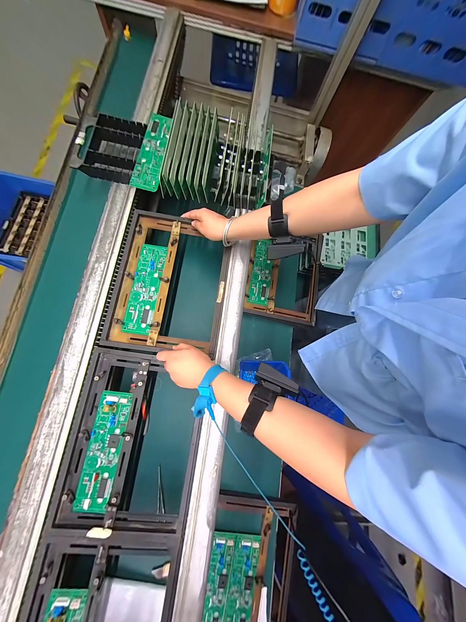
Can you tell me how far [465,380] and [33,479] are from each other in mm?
587

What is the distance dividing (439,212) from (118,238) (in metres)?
0.51

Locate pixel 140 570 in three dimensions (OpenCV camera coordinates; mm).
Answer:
(-195, 546, 428)

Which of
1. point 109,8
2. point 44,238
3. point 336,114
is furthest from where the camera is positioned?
point 336,114

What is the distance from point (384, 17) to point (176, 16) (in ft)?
1.85

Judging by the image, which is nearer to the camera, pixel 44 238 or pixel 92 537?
pixel 92 537

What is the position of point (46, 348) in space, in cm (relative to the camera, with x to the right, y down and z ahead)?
(-49.3, 9.9, 53.9)

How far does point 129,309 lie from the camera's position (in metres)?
0.42

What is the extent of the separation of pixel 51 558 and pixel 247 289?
61.1 cm

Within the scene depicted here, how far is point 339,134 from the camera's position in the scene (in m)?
0.86

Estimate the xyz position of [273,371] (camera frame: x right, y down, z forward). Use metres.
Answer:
(0.064, 0.097, 0.326)

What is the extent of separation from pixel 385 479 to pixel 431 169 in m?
0.30

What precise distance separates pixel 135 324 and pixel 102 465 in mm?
255

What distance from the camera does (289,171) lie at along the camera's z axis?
0.63m

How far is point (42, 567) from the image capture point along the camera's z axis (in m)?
0.33

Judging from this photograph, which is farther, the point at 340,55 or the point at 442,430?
the point at 340,55

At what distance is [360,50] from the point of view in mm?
604

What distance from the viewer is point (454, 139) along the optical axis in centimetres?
19.2

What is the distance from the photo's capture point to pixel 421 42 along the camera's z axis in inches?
23.27

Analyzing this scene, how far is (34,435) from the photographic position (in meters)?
0.36

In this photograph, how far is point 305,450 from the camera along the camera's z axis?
0.23 m

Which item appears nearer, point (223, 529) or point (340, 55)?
point (223, 529)

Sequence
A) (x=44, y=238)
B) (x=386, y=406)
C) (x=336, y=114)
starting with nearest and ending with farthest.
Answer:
(x=386, y=406)
(x=44, y=238)
(x=336, y=114)
